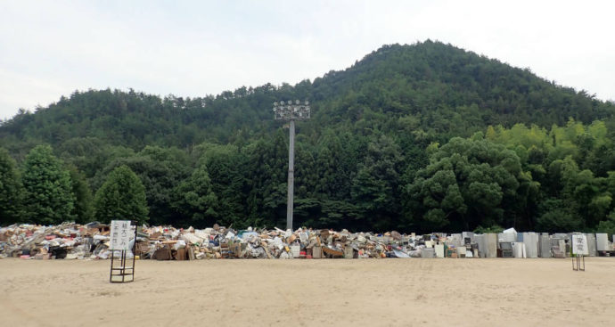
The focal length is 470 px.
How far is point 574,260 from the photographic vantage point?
84.8 ft

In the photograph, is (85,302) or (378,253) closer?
(85,302)

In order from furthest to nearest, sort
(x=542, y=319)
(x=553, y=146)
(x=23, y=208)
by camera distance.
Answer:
(x=553, y=146), (x=23, y=208), (x=542, y=319)

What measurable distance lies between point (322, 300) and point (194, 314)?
10.6 feet

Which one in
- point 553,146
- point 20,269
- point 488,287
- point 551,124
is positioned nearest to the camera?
point 488,287

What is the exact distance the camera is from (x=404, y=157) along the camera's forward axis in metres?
48.5

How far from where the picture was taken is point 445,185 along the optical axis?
41.5m

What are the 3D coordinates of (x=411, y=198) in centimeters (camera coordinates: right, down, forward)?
(991, 332, 4447)

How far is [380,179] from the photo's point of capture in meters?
46.4

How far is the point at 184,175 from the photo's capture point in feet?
180

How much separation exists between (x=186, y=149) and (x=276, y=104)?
41.8 m

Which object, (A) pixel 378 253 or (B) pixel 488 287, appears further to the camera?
(A) pixel 378 253

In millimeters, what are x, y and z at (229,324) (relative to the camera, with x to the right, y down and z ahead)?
(-1441, 2982, 8609)

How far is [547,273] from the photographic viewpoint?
18.0 metres

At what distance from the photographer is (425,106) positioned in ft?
229

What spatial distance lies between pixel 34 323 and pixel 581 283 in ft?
50.1

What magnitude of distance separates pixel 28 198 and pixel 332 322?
129 feet

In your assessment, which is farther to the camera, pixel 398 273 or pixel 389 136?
pixel 389 136

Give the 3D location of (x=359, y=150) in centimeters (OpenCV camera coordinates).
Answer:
(567, -145, 5062)

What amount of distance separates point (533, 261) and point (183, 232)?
1997 cm

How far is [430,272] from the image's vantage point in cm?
1859

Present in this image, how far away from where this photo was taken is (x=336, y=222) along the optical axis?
153ft

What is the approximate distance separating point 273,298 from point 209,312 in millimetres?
2120
